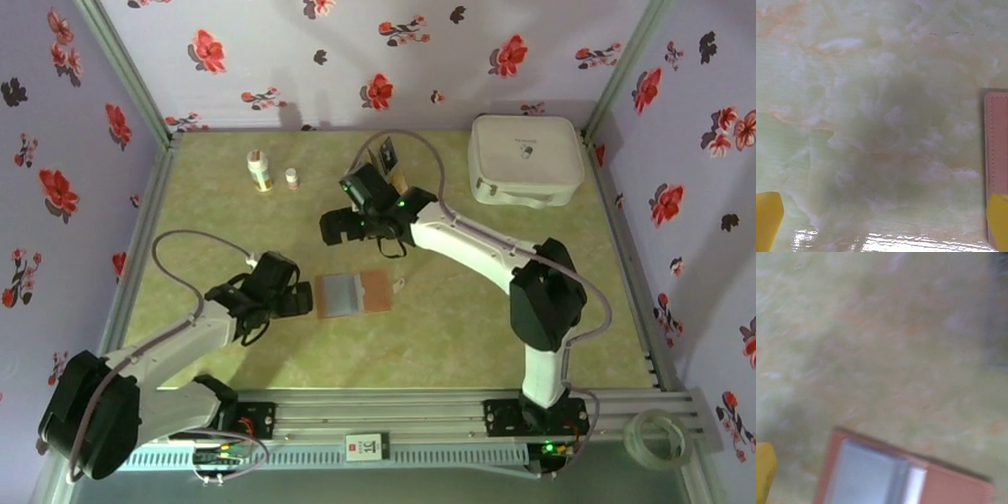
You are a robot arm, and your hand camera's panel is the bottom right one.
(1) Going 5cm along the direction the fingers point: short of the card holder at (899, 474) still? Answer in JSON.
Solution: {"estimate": true}
